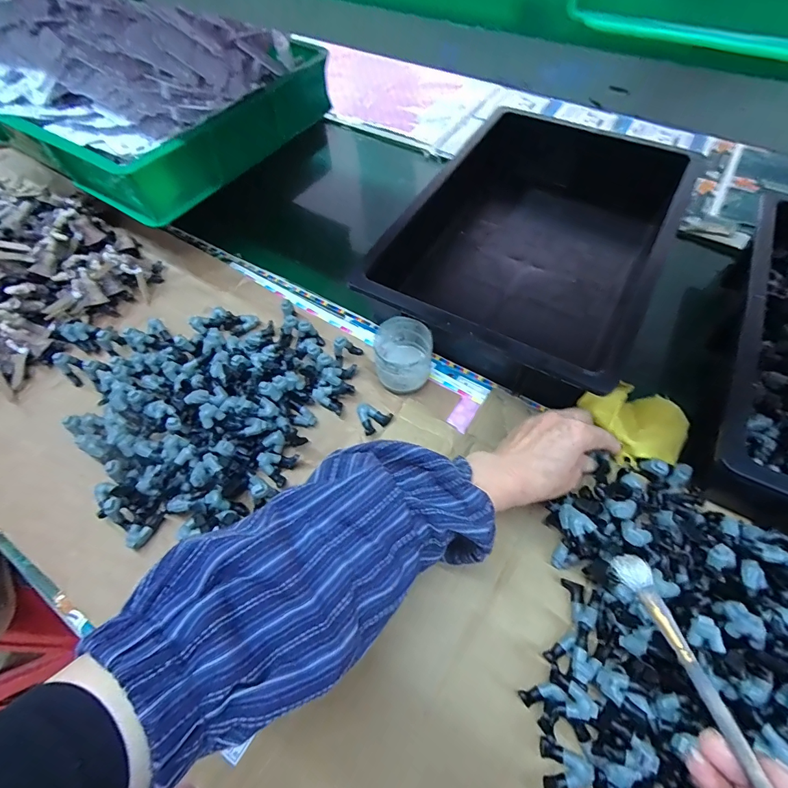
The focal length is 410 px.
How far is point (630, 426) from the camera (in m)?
0.395
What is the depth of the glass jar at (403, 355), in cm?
47.3
